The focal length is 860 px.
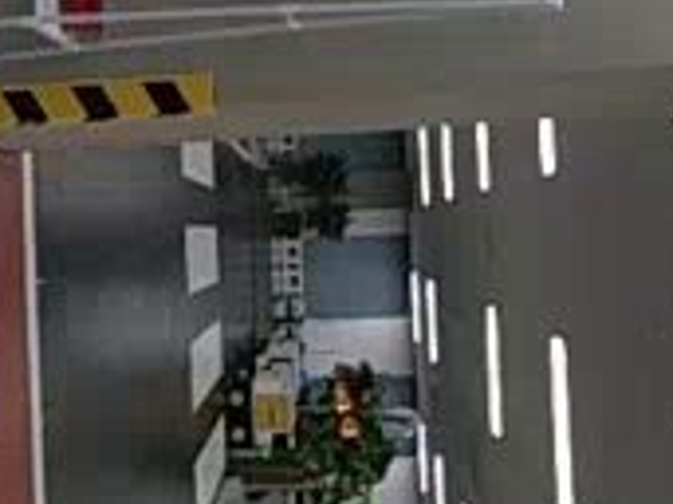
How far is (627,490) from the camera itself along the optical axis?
17.449 feet

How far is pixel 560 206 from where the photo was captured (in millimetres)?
6383

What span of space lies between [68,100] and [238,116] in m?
0.484

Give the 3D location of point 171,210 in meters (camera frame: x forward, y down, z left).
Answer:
(6.220, -0.305, 1.226)

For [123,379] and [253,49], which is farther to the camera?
[123,379]

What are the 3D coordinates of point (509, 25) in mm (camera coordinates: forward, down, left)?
(2083, -528, -388)

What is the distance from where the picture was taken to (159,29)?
6.764 feet

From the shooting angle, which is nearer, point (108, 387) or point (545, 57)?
point (545, 57)

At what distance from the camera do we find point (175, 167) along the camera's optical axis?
21.057ft

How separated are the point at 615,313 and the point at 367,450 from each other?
15.614ft

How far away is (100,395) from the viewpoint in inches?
156.56

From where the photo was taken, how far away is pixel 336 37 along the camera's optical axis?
2078 millimetres

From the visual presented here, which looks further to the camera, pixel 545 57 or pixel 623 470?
pixel 623 470

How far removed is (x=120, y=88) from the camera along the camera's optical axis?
2089mm

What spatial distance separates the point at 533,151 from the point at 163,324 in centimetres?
322.3

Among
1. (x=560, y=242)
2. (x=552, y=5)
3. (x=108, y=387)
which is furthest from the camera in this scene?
(x=560, y=242)

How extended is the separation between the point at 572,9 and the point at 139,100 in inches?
40.89

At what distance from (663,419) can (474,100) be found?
2.896 m

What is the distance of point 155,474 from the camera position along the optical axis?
5.327 meters

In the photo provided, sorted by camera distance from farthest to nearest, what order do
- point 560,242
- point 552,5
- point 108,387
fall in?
point 560,242 → point 108,387 → point 552,5

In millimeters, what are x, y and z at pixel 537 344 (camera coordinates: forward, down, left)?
(7278, 719, -1521)

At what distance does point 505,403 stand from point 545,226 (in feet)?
7.559

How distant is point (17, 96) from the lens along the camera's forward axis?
2087 millimetres
